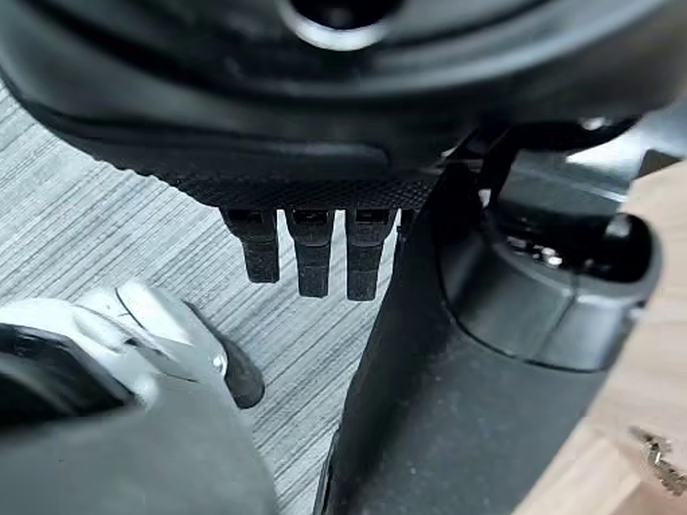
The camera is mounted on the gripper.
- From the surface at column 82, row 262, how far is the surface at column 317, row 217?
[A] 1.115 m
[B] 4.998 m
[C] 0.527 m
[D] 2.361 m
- C
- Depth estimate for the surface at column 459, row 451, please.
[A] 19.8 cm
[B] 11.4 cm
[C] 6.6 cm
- C
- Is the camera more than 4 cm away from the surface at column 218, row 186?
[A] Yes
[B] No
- A
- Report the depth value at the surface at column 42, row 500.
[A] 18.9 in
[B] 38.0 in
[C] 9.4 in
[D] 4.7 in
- D
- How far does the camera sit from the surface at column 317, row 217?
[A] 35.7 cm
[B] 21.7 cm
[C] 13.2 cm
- C
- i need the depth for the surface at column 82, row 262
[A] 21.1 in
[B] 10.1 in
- A
